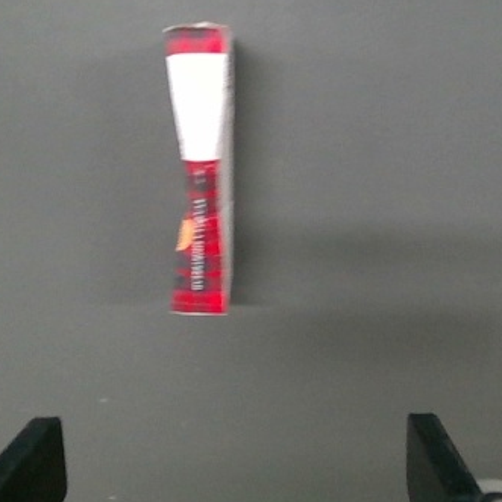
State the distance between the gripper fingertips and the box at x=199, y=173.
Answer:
10.9in.
